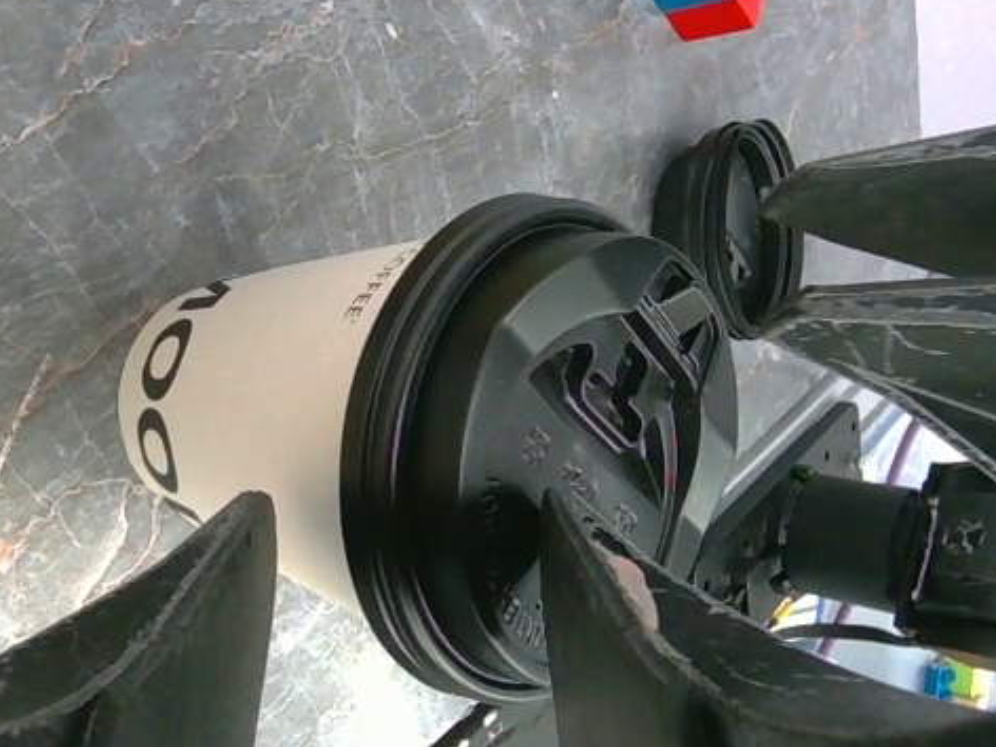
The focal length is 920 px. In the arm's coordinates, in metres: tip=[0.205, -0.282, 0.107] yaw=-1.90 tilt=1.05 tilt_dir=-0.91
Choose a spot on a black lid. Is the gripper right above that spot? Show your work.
Black lid: at (547, 380)
Going straight down, the gripper lands at: (403, 513)
Error right in the image ~ 0.016 m
Error up in the image ~ 0.021 m
Image right, in the arm's axes = (cos(yaw), sin(yaw)) = (cos(-1.90), sin(-1.90)) = (-0.323, -0.946)
Image up, in the arm's axes = (-sin(yaw), cos(yaw)) = (0.946, -0.323)
Move = error right * image right + error up * image up = 0.016 * (-0.323, -0.946) + 0.021 * (0.946, -0.323) = (0.015, -0.022) m
Target = tip + move = (0.205, -0.282) + (0.015, -0.022) = (0.220, -0.304) m
Length of the move = sqrt(0.015**2 + (-0.022)**2) = 0.027 m
Lined up (within 0.02 m)? 0.027 >= 0.02, so no
